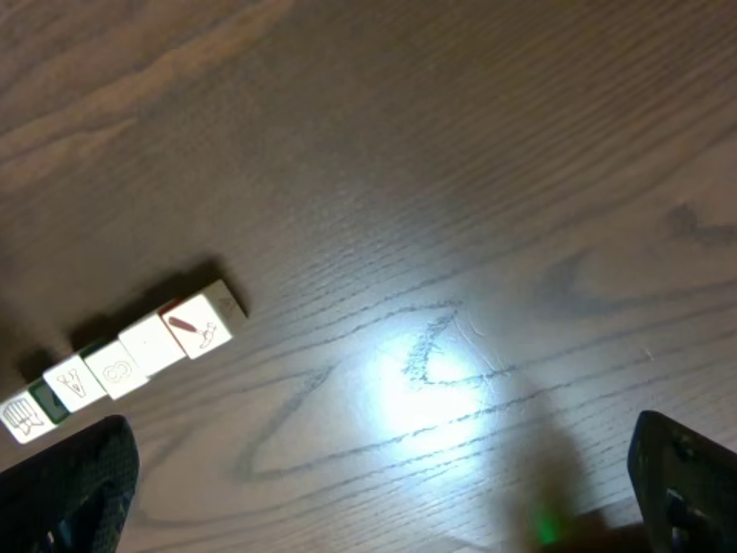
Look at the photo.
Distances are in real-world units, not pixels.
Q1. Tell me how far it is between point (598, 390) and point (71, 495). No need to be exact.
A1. 29 centimetres

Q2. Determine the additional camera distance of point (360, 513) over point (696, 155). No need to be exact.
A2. 9 centimetres

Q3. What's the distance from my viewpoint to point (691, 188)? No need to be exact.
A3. 26 centimetres

